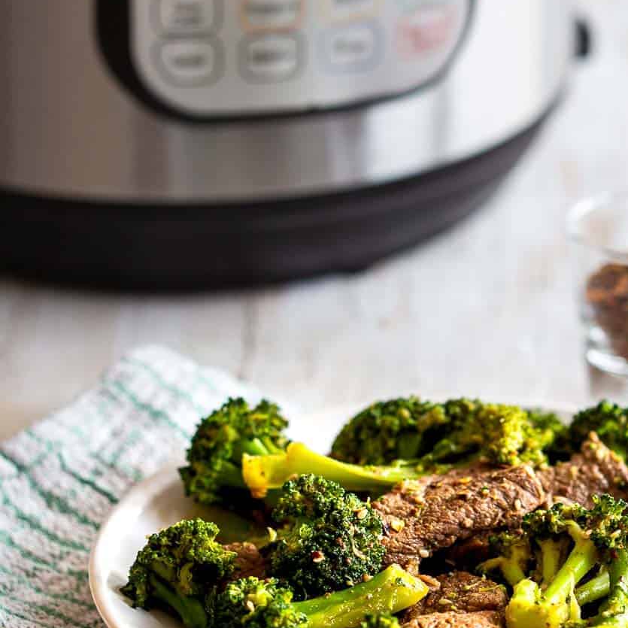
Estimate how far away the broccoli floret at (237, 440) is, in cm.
123.8
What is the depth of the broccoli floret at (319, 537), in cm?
117.6
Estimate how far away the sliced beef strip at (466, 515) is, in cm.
120.0
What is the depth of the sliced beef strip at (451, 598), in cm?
117.7
